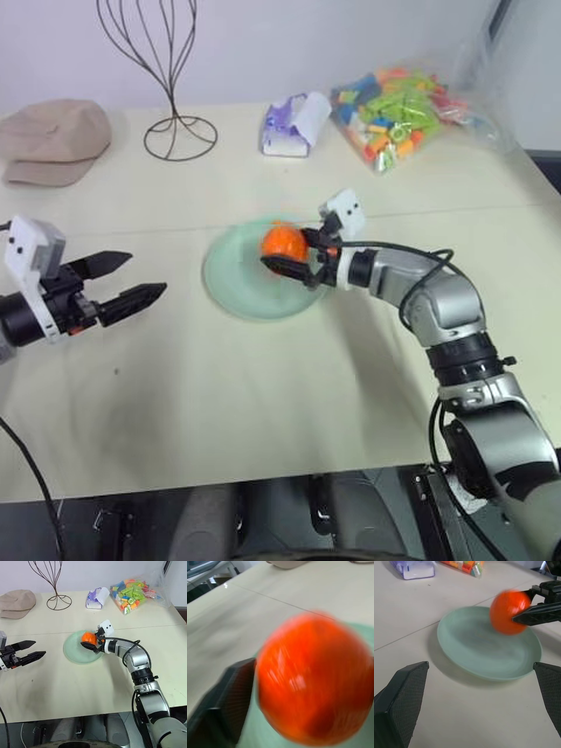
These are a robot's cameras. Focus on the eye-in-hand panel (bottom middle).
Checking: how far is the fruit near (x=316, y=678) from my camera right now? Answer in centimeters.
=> 6.3 centimeters
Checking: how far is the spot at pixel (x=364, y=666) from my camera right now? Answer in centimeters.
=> 6.9 centimeters
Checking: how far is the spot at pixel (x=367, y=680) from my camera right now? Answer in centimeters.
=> 6.9 centimeters
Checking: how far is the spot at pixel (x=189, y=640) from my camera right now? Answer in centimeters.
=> 37.1 centimeters
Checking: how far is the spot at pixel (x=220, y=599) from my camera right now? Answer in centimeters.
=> 51.3 centimeters
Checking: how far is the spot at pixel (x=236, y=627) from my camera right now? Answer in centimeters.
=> 33.2 centimeters
